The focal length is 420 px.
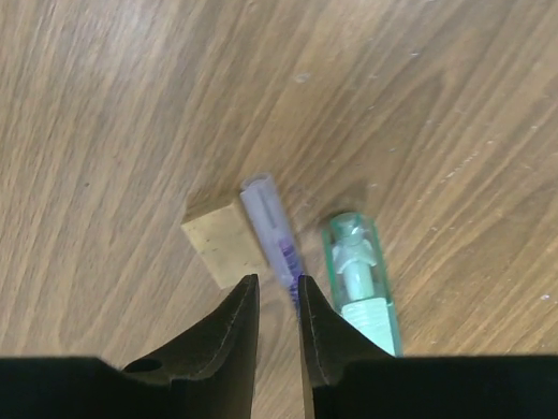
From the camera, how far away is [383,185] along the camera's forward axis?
0.527 ft

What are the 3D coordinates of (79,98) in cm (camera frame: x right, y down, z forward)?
(-6.7, -3.7, 14.6)

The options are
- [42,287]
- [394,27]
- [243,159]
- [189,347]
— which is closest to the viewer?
[189,347]

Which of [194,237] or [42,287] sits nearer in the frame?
[194,237]

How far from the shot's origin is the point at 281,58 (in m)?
0.14

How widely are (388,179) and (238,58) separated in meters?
0.07

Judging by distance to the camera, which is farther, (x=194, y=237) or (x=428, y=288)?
(x=428, y=288)

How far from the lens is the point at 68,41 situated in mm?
138

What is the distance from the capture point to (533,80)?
143mm

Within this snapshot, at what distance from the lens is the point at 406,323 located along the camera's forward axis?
19.3cm

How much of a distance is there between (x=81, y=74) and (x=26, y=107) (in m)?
0.02

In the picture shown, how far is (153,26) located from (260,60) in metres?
0.04

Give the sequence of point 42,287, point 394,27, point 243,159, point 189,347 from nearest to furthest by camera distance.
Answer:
point 189,347 → point 394,27 → point 243,159 → point 42,287

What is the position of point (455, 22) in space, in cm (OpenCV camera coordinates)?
(5.7, -6.0, 13.5)

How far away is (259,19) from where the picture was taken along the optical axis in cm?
13.5

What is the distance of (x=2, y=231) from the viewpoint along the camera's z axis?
16.9 centimetres

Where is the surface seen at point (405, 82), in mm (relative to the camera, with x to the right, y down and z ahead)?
(43, -43, 143)

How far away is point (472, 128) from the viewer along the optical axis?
0.15 meters

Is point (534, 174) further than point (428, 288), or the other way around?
point (428, 288)

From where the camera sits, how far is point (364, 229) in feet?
0.53

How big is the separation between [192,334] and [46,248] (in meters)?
0.11

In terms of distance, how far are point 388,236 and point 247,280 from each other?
0.07 m
